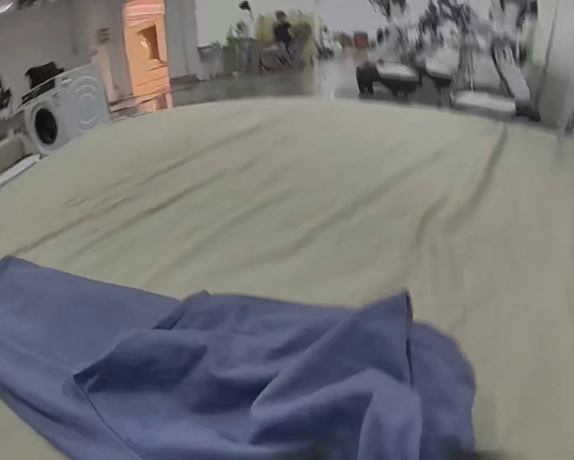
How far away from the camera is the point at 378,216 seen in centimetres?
37.6

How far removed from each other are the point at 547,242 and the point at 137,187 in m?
0.612

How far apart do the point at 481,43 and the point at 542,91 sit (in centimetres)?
193.5

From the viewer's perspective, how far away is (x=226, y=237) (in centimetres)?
35.8

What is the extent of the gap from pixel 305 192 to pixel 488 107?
2.411 m

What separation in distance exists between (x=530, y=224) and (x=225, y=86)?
6928 mm

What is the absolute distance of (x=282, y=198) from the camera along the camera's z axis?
0.428 m

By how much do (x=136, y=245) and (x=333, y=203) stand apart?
0.242 meters

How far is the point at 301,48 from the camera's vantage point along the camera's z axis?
6.895 m

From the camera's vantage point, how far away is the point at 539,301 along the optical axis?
234 millimetres

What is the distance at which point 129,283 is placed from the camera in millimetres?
306

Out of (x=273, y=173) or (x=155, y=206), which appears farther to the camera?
(x=273, y=173)

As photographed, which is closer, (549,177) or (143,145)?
(549,177)

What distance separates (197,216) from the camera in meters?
0.405

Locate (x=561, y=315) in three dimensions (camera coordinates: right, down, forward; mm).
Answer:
(247, 68, 215)

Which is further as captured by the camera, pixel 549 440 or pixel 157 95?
pixel 157 95

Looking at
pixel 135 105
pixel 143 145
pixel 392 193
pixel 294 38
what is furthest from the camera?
pixel 294 38

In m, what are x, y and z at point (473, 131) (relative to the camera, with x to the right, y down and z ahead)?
(0.509, -0.312, 0.820)

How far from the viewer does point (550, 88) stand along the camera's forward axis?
2.730 metres

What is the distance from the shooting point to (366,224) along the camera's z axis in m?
0.361

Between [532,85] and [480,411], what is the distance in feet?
15.421

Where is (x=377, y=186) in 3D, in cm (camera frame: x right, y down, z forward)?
(12.3, -6.3, 44.8)

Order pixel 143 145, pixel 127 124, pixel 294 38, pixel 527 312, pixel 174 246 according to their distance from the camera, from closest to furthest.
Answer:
1. pixel 527 312
2. pixel 174 246
3. pixel 143 145
4. pixel 127 124
5. pixel 294 38
